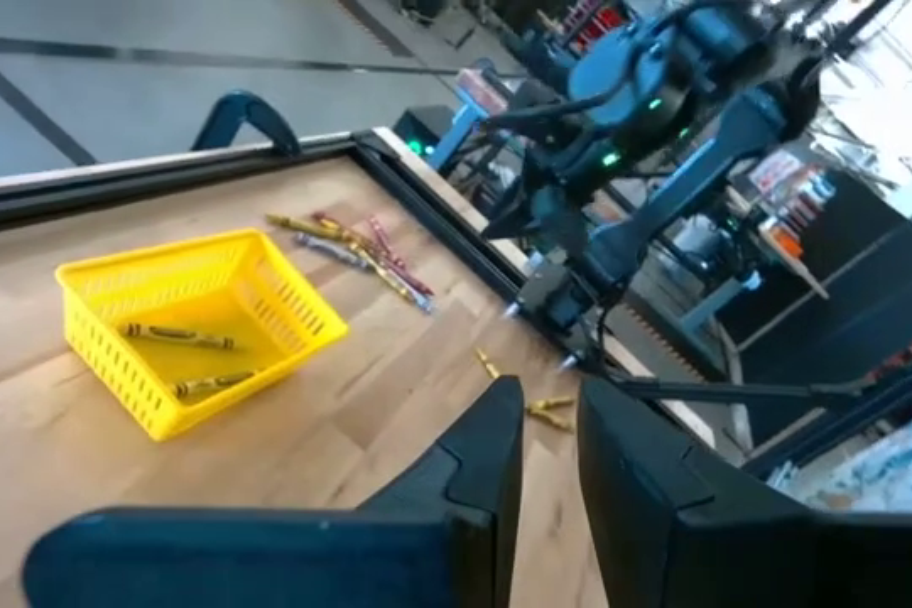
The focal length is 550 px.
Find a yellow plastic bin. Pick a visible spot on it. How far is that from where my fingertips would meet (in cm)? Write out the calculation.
Where the fingertips would meet: at (554, 404), depth ~ 11.0 cm
Yellow plastic bin: at (220, 286), depth ~ 43.2 cm
Ahead = object depth - fingertip depth = 43.2 - 11.0 = 32.2 cm
Right of the fingertips ~ -23.5 cm
Down from the fingertips ~ -3.7 cm
Distance = sqrt(ahead**2 + right**2 + down**2) = sqrt(32.2**2 + (-23.5)**2 + (-3.7)**2) = 40.0 cm
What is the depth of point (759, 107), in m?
0.588
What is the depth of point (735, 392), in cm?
72.9
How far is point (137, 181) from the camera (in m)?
0.438
